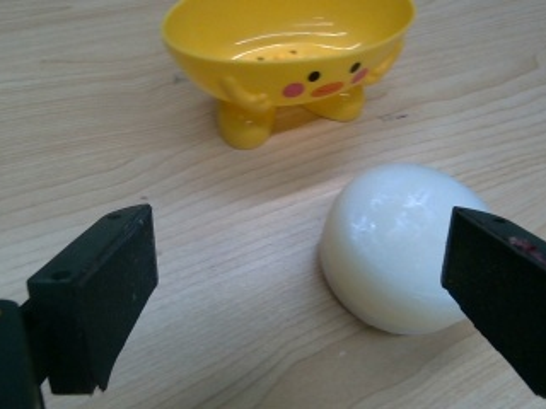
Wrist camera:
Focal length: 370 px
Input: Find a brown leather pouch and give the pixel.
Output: Not in the image
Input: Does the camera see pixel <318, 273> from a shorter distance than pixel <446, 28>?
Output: Yes
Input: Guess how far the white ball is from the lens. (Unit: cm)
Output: Approximately 13.1 cm
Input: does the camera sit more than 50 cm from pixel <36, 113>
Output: No
